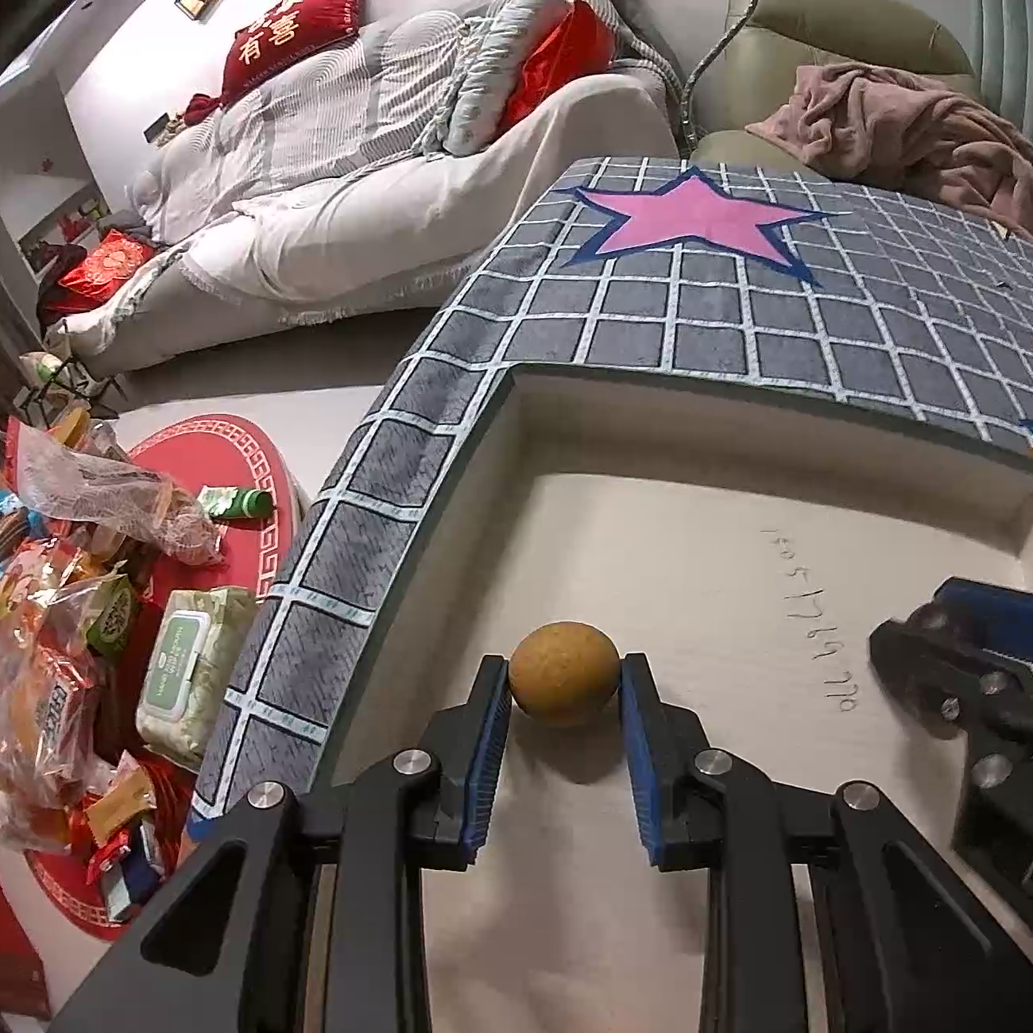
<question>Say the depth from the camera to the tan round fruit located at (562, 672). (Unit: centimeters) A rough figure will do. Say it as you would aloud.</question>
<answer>eleven centimetres</answer>
